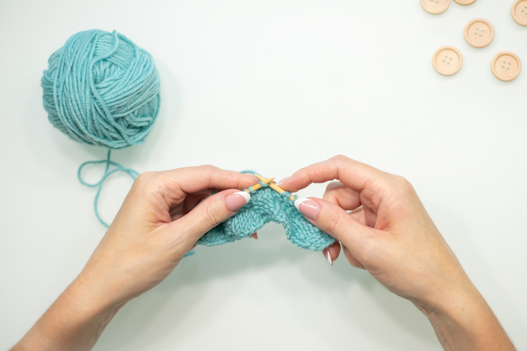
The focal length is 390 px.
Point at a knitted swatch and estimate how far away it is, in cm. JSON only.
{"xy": [264, 215], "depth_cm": 29.6}
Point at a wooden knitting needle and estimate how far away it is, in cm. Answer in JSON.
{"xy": [273, 186], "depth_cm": 28.8}
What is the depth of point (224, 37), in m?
0.368
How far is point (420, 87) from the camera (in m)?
0.363
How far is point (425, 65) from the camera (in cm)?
36.6
